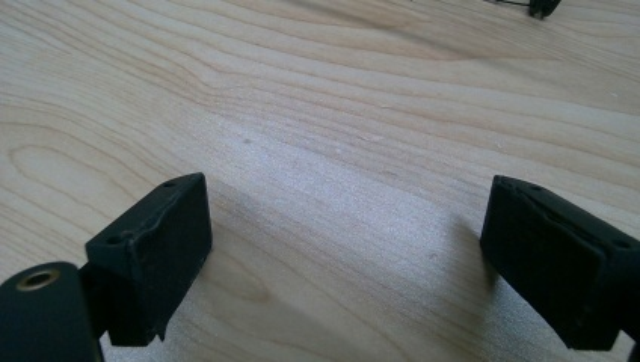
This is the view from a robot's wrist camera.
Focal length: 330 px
Looking through the camera, the surface at (275, 305) is about 9.2 cm away.
Looking through the camera, the surface at (53, 208) is about 10.5 cm away.
Looking through the camera, the surface at (187, 269) is about 7.7 cm away.
Looking through the camera, the surface at (136, 320) is about 6.2 cm away.
Looking through the camera, the surface at (124, 282) is about 5.9 cm away.
